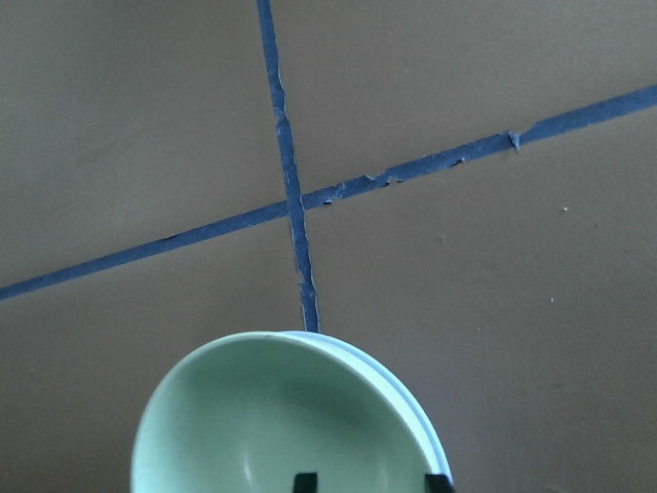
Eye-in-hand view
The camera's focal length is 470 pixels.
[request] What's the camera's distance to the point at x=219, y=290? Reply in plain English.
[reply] The depth of the point at x=219, y=290 is 30.5 cm.
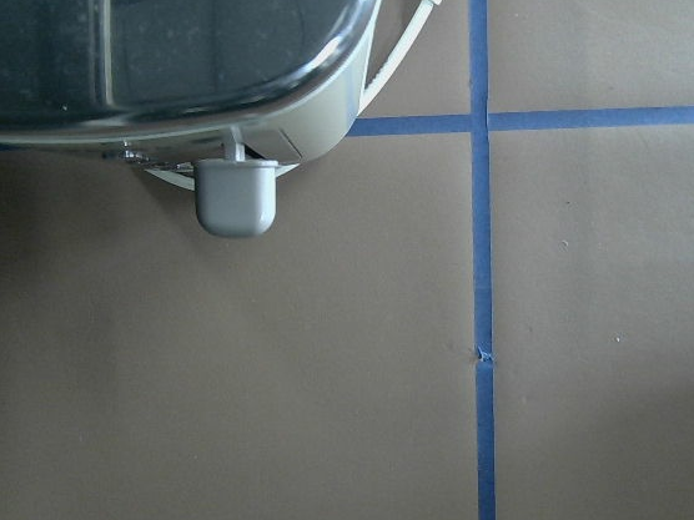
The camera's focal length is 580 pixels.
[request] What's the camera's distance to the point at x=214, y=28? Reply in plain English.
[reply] The depth of the point at x=214, y=28 is 14.5 cm.
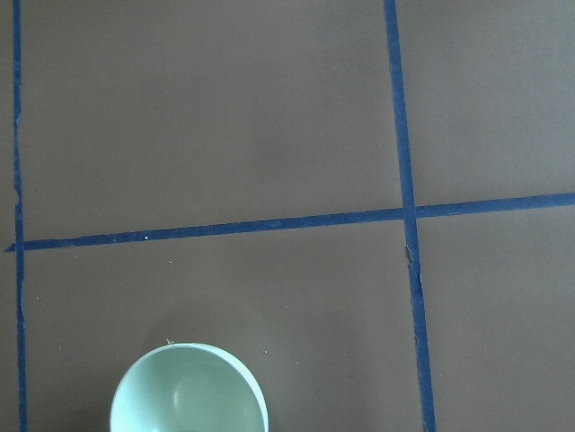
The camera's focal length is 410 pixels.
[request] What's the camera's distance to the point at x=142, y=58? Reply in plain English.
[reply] The depth of the point at x=142, y=58 is 42.5 cm.
